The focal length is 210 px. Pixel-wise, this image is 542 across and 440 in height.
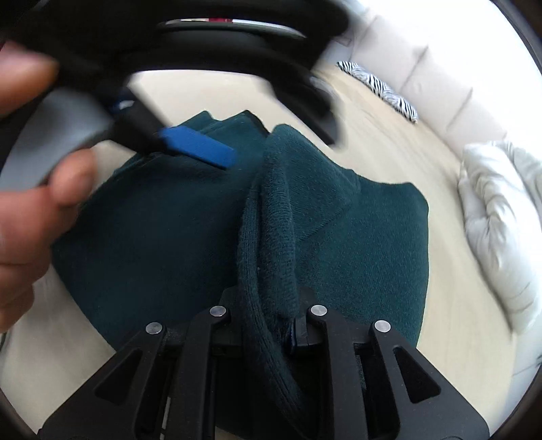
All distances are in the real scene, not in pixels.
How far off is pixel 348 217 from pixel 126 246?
0.497 feet

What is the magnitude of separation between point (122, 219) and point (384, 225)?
19.3 cm

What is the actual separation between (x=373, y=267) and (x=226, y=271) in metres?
0.097

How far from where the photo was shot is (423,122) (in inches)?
31.76

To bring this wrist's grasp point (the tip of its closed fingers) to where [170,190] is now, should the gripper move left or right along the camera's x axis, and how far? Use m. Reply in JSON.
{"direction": "left", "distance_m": 0.066}

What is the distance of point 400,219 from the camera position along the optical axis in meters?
0.162

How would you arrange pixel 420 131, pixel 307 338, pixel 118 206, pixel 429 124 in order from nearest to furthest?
1. pixel 307 338
2. pixel 118 206
3. pixel 420 131
4. pixel 429 124

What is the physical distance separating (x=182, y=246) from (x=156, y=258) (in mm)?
17

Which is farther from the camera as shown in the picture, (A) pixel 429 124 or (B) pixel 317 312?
(A) pixel 429 124

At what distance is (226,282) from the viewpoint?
4.35 inches

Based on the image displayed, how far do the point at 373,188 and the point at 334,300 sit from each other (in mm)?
120

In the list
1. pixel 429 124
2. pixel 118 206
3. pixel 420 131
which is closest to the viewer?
pixel 118 206

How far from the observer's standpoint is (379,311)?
115mm

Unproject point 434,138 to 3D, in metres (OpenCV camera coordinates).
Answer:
(0.846, -0.439, 0.757)

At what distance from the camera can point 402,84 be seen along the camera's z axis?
38.33 inches

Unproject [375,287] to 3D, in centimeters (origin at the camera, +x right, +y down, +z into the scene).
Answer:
(7.3, 4.1, 12.5)

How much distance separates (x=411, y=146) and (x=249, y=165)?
0.437 metres

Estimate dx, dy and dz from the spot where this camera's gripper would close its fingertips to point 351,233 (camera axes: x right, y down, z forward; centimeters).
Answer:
(5.9, -3.1, 1.4)

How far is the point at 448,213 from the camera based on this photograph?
0.990 ft

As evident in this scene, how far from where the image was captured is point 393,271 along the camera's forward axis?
0.133 m

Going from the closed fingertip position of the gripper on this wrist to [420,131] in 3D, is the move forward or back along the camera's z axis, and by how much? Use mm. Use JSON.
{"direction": "forward", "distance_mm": 477}

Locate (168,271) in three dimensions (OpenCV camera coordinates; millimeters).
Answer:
(-54, 26, 106)

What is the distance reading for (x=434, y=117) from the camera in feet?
3.092

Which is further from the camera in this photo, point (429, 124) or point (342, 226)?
point (429, 124)

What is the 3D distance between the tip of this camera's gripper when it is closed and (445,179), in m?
0.591

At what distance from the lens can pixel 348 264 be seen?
13.0cm

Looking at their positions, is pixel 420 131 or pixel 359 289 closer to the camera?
pixel 359 289
